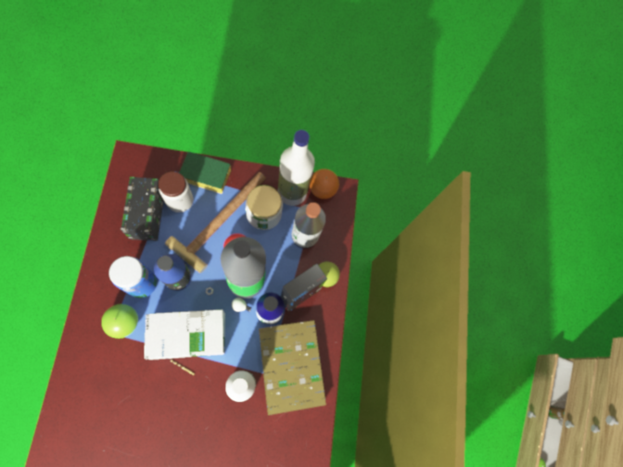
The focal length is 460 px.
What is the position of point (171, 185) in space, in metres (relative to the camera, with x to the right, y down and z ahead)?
(-0.317, -0.108, 1.066)

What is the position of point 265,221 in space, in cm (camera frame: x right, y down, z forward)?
(-10.9, -2.7, 111.0)

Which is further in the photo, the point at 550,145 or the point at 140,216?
the point at 550,145

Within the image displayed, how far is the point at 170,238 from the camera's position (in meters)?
1.120

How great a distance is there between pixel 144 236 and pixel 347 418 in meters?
1.221

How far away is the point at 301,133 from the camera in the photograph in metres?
0.929

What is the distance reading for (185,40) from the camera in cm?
233.1

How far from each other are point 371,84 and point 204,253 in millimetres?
1581

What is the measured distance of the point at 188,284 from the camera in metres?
1.118

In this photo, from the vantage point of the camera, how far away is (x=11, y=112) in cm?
212.9

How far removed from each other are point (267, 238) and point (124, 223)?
329mm

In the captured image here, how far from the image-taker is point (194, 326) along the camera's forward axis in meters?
1.033

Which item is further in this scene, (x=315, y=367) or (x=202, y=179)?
(x=202, y=179)

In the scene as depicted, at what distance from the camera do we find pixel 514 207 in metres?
2.261

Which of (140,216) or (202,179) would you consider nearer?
(140,216)

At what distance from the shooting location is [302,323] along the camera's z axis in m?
1.088

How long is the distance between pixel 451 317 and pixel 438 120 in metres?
1.530
